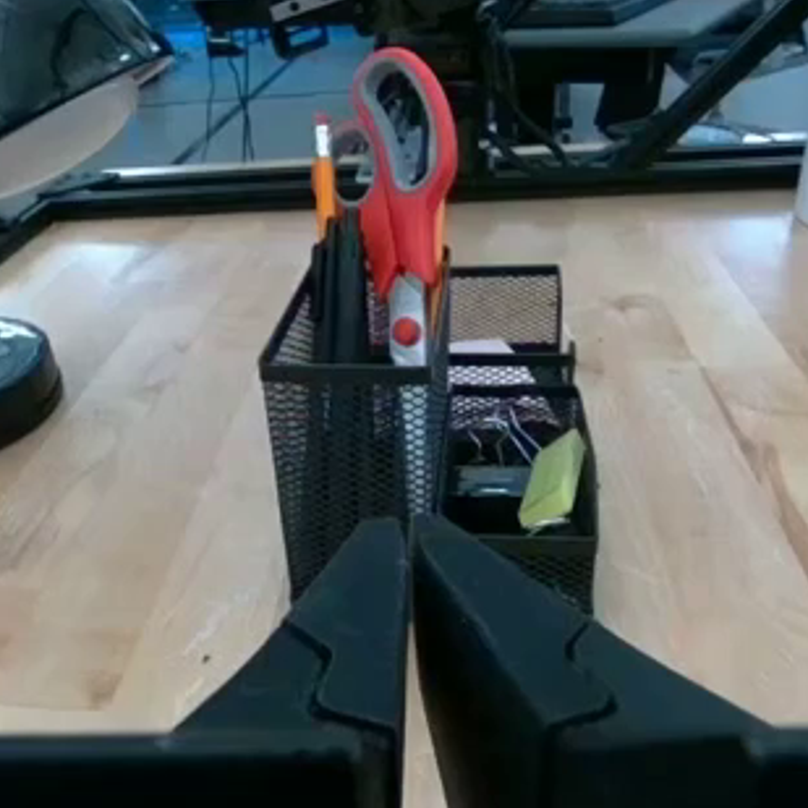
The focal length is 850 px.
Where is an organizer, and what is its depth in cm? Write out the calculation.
Location: (354, 414)
Edge pixels: (271, 435), (443, 440)
Size in the image = √((443 − 271)² + (440 − 435)²) = 172 px
Real size ≈ 5.8 cm
Depth = focal length × real size / size in the image = 850 × 5.8 / 172 = 28.7 cm
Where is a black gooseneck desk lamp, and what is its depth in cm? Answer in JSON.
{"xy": [11, 50], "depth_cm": 31.9}
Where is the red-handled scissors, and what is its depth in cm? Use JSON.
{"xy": [401, 205], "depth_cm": 31.2}
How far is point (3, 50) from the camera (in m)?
0.319
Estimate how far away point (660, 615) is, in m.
0.291
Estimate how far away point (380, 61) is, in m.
0.309
